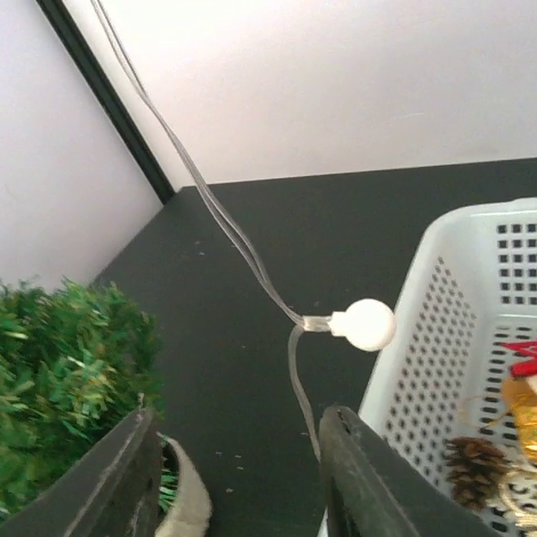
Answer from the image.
(1) Which gripper-frame move puts the fingers right at the pine cone located at column 477, row 465 in m?
Solution: 0.161 m to the right; 0.170 m down; 0.141 m forward
